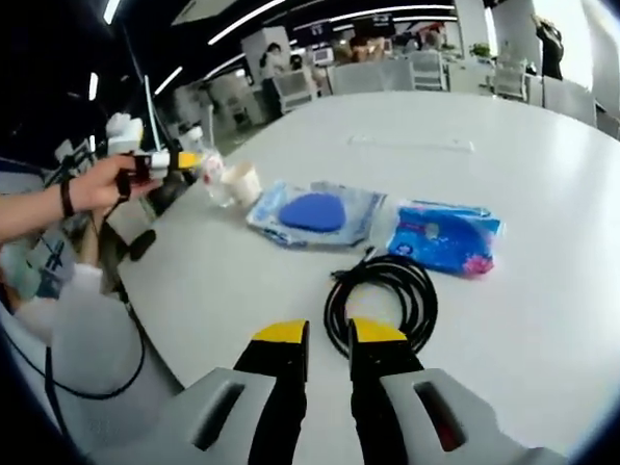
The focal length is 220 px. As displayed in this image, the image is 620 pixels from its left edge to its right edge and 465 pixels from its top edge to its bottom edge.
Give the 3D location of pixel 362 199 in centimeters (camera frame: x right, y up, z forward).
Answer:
(7.7, 4.9, 31.6)

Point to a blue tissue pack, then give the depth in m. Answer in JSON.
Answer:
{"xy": [444, 237], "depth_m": 0.225}

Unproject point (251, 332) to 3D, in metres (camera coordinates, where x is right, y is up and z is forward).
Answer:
(-0.068, -0.114, 0.227)

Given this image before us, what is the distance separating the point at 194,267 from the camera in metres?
0.336

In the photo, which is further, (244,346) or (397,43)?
(397,43)

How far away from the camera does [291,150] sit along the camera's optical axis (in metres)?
0.559

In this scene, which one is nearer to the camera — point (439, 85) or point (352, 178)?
point (352, 178)

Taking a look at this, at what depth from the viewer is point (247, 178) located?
1.099ft

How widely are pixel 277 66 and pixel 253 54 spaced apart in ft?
3.836

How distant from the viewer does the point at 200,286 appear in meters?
0.301

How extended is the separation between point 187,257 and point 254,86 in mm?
4250

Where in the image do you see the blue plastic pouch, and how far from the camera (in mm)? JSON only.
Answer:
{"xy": [317, 211], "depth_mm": 324}

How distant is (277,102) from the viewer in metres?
2.713

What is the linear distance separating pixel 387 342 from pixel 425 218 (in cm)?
19.7

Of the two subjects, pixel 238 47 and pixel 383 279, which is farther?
pixel 238 47

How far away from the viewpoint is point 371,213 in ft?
0.898

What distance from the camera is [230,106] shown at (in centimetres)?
383.6

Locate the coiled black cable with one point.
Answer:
(383, 294)

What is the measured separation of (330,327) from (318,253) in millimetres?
106

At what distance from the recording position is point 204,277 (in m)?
0.313

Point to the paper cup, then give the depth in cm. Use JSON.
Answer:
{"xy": [240, 182], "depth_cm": 33.2}
